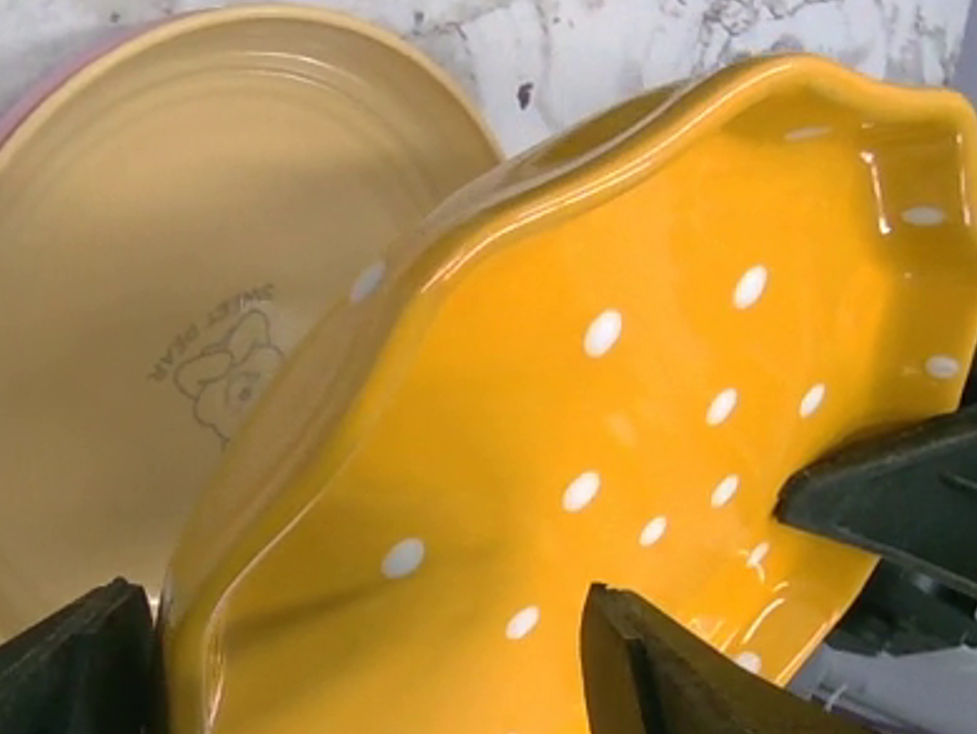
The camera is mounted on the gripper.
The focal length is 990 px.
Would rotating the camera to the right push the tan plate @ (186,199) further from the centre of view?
yes
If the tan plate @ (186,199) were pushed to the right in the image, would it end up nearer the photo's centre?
yes
